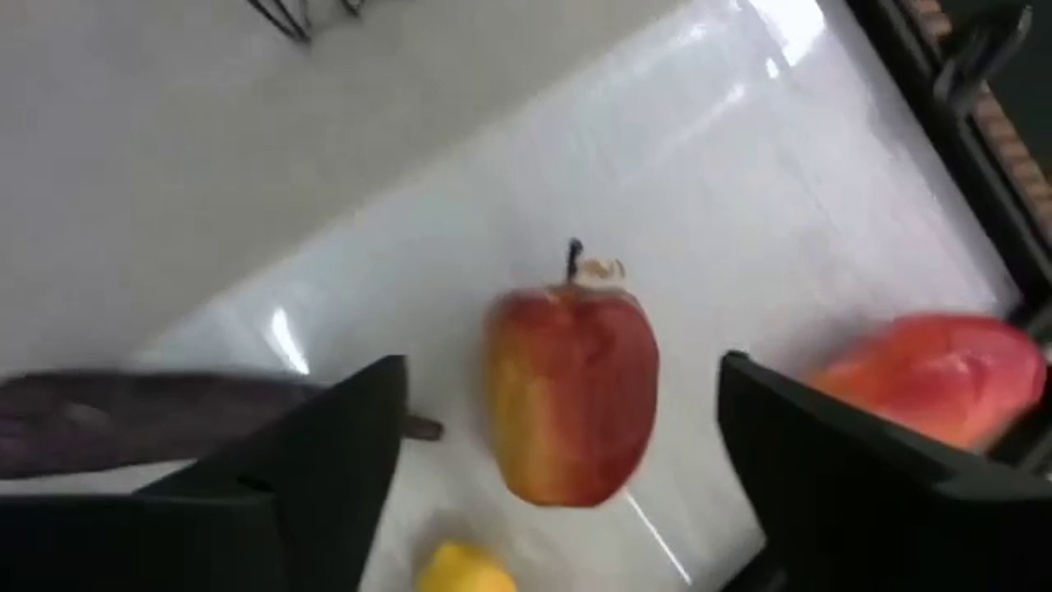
Prompt: Going sideways from the right border of the picture to the red-yellow apple located at (571, 392), would the path cross the red pepper located at (929, 377)'s horizontal position?
Response: yes

Prompt: To nest the red pepper located at (929, 377) onto the red-yellow apple located at (571, 392), which horizontal direction must the red pepper located at (929, 377) move as the camera sees it: left or right?
Response: left

